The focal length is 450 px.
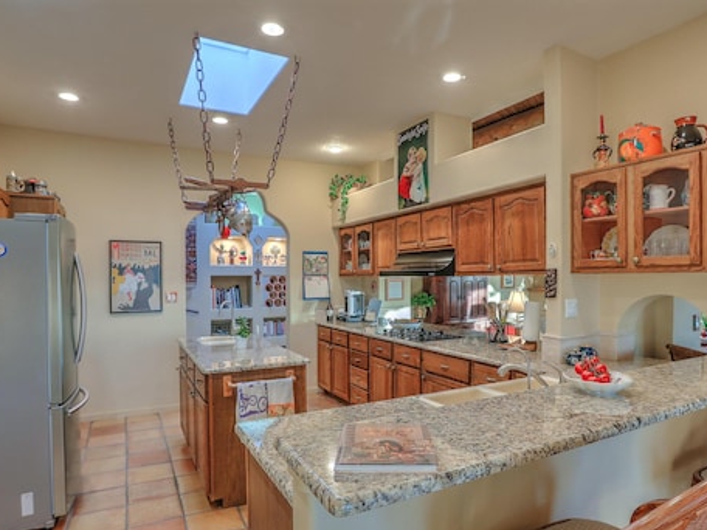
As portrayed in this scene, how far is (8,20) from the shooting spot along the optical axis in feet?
8.87

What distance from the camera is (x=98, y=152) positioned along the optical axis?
189 inches

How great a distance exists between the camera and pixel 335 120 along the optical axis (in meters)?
4.25

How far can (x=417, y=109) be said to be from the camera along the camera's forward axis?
3952mm

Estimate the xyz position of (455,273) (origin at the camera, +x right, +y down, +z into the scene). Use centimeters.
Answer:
(89, 8, 389)

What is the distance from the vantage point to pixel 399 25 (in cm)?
266

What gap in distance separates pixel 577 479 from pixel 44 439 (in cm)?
278

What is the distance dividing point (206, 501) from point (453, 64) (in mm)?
3354

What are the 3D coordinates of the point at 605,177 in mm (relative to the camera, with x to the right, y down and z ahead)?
(1482, -511, 2604)

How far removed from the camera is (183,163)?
5155mm

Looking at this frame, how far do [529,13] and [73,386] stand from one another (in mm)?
3482

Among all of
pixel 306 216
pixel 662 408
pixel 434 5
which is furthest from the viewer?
pixel 306 216

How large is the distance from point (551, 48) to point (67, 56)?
311cm

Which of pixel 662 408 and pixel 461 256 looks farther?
pixel 461 256

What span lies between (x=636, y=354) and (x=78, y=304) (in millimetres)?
3669

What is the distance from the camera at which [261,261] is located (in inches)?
222

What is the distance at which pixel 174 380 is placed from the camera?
16.5 feet

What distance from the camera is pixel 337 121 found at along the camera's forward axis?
4289 millimetres

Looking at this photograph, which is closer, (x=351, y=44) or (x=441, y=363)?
(x=351, y=44)

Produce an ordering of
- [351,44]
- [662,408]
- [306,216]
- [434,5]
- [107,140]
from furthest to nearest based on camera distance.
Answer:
[306,216] > [107,140] > [351,44] > [434,5] > [662,408]

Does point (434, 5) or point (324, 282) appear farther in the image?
point (324, 282)

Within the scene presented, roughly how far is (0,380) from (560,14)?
366cm

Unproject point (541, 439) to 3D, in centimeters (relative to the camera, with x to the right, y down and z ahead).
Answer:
(46, 42, 106)
